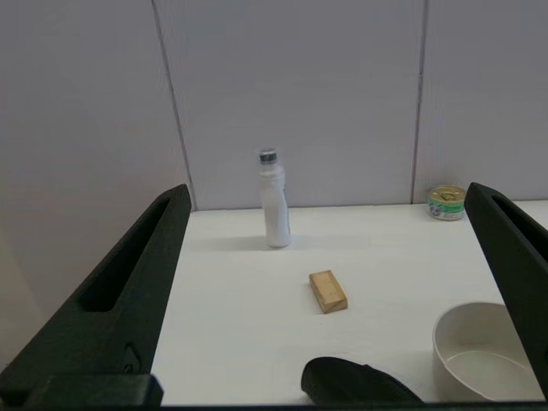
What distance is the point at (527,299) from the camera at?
Approx. 8.4 cm.
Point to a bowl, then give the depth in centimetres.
(476,354), 34.1 cm
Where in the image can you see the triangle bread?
No triangle bread in view, so I can't say.
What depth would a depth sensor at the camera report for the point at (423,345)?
Approx. 36.6 cm.
